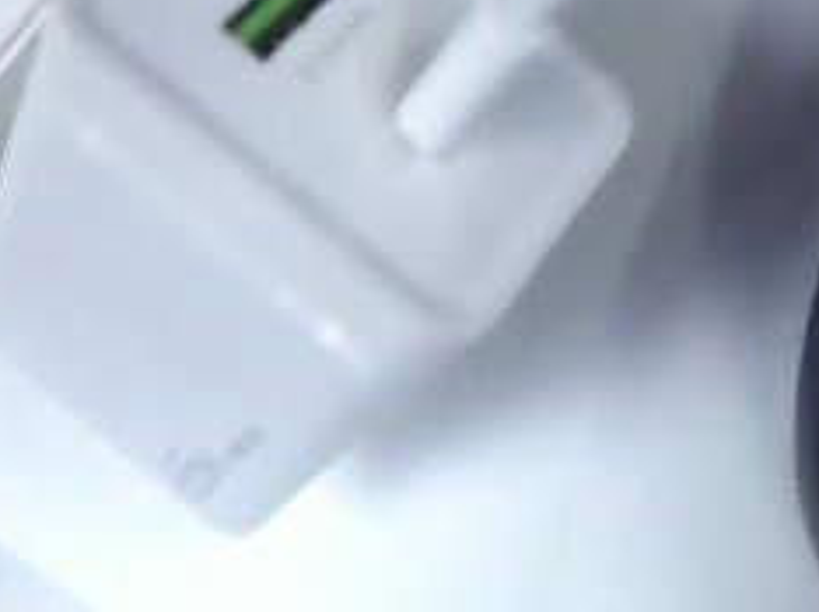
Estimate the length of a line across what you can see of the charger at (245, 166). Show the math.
Actual size ~ 4.3 cm
Edges: (54, 7), (463, 347)
Size in the image = sqrt((463 - 54)**2 + (347 - 7)**2) = 532 px
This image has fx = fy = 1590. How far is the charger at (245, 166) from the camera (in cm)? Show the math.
Depth = focal length * actual size / size in the image = 1590 * 4.3 / 532 = 12.9 cm
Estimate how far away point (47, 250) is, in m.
0.147
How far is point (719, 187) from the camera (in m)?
0.189
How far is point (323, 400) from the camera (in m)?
0.137
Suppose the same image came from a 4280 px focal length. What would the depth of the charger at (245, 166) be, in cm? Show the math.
Depth = focal length * actual size / size in the image = 4280 * 4.3 / 532 = 34.6 cm
